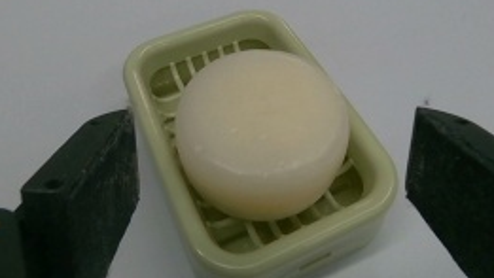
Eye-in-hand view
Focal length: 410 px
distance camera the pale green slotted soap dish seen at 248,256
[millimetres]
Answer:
The depth is 140 millimetres.
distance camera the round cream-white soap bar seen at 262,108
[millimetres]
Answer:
The depth is 150 millimetres.
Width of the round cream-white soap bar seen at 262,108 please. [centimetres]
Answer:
6.3 centimetres, roughly.
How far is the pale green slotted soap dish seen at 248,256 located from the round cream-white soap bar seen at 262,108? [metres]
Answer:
About 0.052 metres apart.
